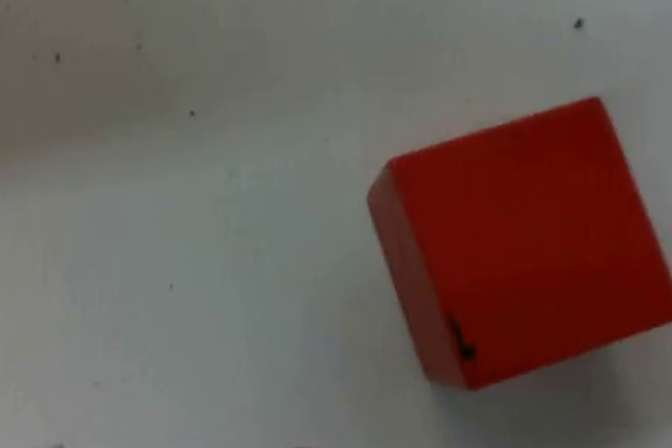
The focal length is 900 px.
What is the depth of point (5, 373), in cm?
21.7
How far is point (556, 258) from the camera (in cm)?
18.6
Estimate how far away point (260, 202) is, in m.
0.230
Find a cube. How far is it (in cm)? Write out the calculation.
Pixel: (526, 245)
Edges: (481, 130), (560, 362)
Apparent size = sqrt((560 - 481)^2 + (362 - 130)^2) = 245 px
True size: about 5.0 cm
Distance from the camera = focal length * true size / apparent size = 900 * 5.0 / 245 = 18.4 cm
